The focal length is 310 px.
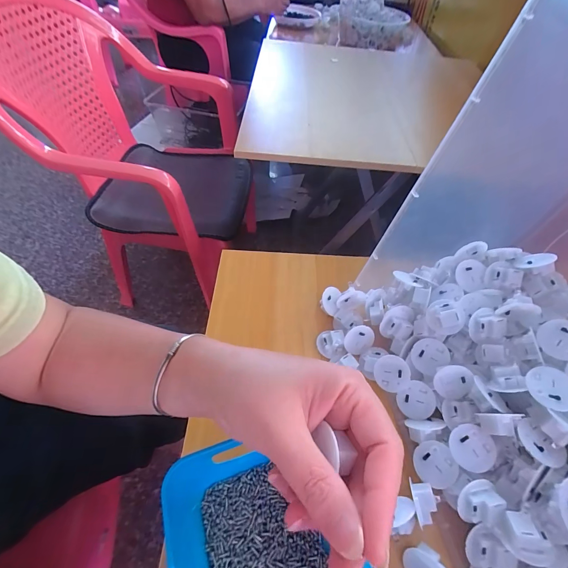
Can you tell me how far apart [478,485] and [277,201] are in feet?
3.716

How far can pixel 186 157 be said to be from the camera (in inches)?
36.51

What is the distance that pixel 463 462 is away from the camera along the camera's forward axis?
0.235 metres

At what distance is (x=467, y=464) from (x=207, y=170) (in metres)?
0.880

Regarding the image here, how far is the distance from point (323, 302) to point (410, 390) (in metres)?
0.122

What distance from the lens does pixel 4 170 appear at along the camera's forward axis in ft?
5.766

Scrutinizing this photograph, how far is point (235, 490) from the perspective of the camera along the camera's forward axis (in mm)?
236

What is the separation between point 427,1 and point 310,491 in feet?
9.556

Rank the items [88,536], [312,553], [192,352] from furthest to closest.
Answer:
1. [88,536]
2. [312,553]
3. [192,352]

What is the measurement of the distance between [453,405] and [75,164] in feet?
2.193

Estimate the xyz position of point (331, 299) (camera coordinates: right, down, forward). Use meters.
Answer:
(0.054, 0.018, 0.342)

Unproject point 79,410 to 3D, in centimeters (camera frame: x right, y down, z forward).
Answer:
(-17.8, 11.1, 28.1)

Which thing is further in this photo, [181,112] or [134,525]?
[181,112]

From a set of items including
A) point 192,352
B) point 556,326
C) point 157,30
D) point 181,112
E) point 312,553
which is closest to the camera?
point 192,352

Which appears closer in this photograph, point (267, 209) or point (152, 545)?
point (152, 545)

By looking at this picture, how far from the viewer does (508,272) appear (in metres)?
0.290

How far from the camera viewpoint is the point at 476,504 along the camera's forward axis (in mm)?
213

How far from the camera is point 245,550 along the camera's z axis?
0.712 feet

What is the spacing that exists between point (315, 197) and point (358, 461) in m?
1.090

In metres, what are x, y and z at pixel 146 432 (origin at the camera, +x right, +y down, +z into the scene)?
(-0.150, 0.163, 0.348)

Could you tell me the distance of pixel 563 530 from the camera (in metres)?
0.203

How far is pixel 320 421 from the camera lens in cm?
15.7
